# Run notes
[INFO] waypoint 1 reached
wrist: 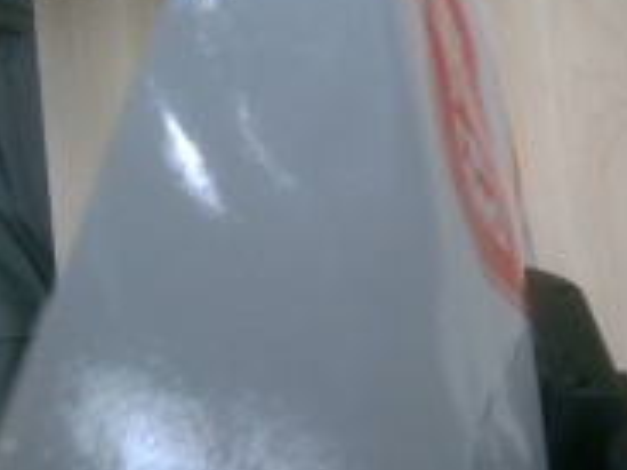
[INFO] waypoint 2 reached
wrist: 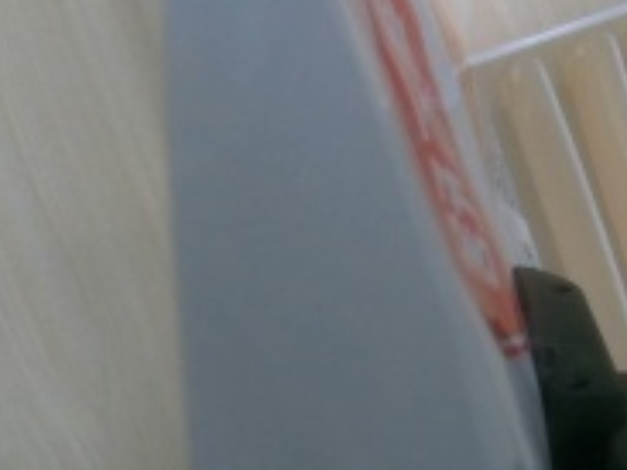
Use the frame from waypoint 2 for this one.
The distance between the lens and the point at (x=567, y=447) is 7.5 cm.
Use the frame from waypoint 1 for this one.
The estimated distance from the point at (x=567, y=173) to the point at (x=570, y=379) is 25.8 cm.
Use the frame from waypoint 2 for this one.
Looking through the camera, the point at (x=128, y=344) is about 29.7 cm away.
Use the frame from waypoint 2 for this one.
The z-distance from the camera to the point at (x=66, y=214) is 30.0 cm.
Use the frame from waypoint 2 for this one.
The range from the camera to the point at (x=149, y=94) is 29.6 cm.
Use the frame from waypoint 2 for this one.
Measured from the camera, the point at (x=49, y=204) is 30.1 cm away.
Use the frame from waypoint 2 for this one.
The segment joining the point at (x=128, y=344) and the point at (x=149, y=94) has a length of 9.5 cm.
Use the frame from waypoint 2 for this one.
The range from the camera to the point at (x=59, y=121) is 30.0 cm.
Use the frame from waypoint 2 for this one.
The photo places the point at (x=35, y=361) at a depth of 30.1 cm.
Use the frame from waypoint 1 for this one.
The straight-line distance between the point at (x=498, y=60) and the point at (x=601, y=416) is 28.8 cm.
